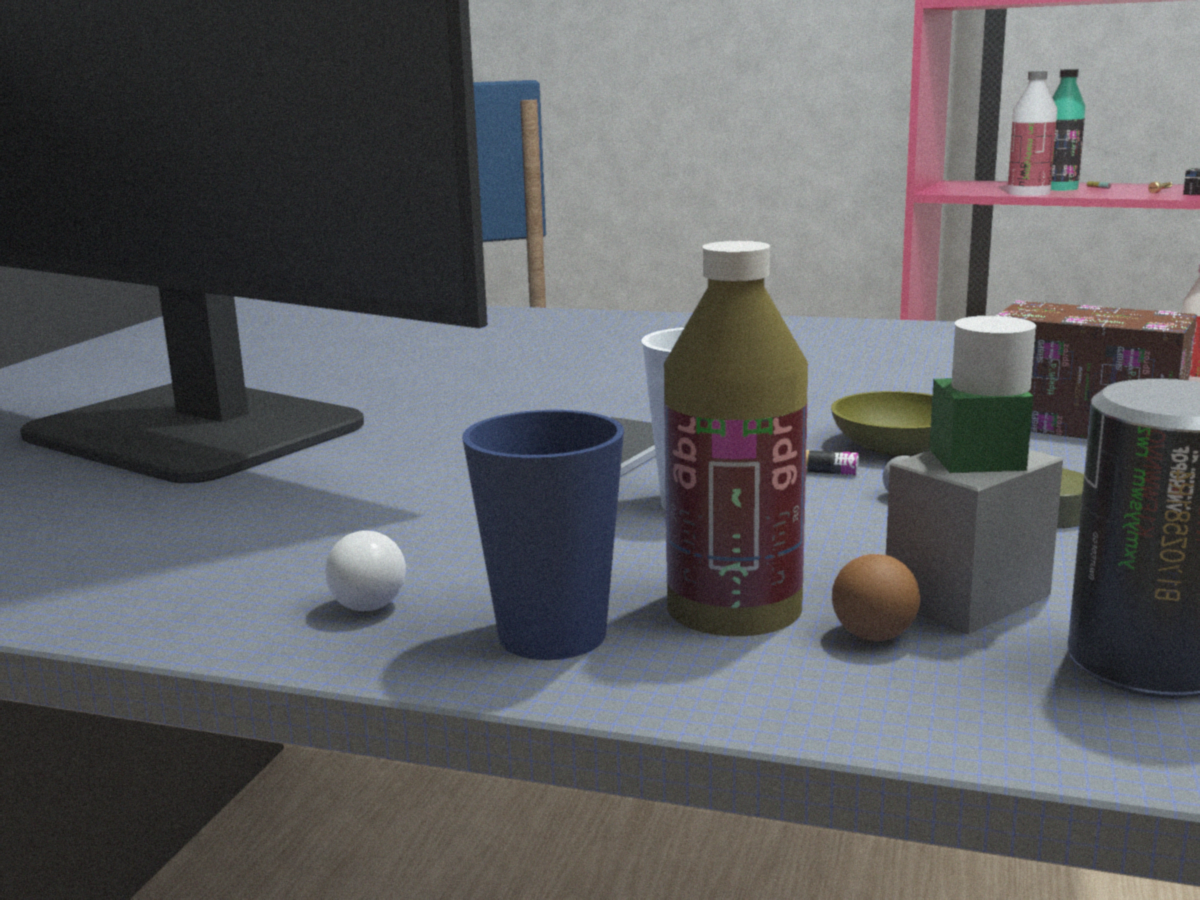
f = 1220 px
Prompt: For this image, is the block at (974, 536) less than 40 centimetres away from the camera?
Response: No

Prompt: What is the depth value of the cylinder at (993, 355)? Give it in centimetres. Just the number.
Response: 55.2

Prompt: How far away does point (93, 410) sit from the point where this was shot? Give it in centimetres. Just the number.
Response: 95.1

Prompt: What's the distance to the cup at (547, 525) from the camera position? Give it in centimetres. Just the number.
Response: 52.9

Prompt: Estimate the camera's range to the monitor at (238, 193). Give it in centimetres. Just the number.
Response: 81.4

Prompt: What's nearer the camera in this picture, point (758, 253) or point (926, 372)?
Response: point (758, 253)

